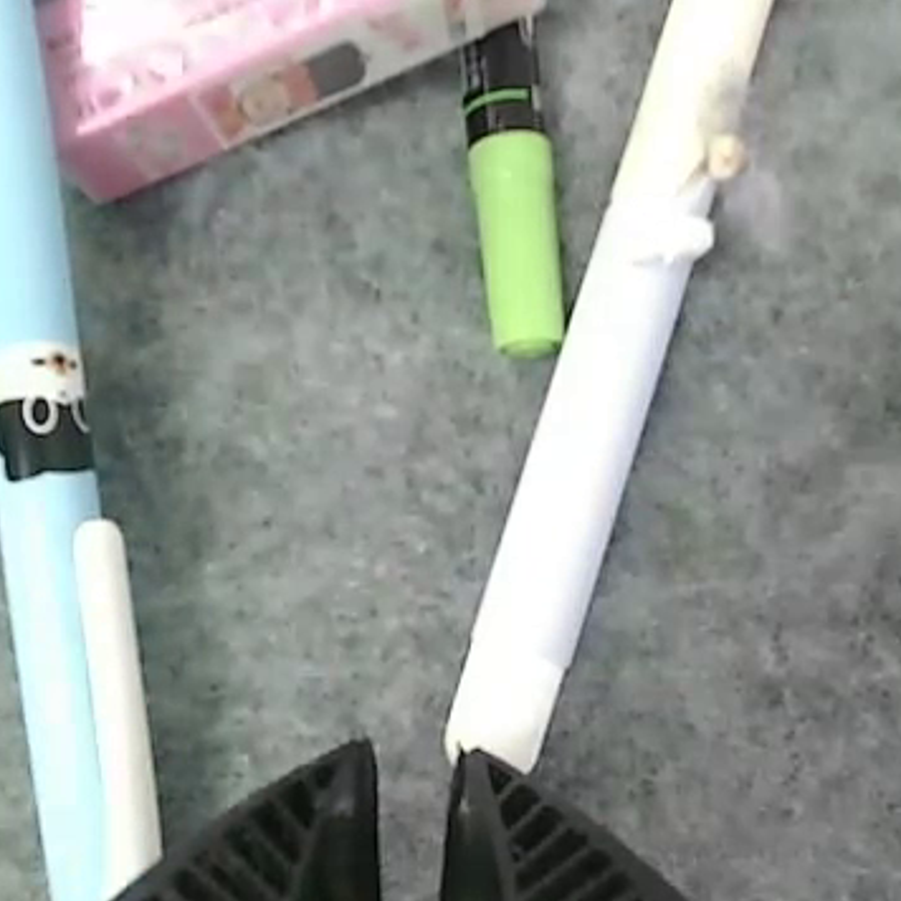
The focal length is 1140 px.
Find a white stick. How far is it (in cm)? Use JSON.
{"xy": [590, 479], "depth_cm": 13.3}
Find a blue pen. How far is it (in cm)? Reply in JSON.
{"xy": [34, 375], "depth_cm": 11.8}
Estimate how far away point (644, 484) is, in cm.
14.2
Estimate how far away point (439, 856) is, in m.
0.14
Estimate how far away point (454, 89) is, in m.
0.14
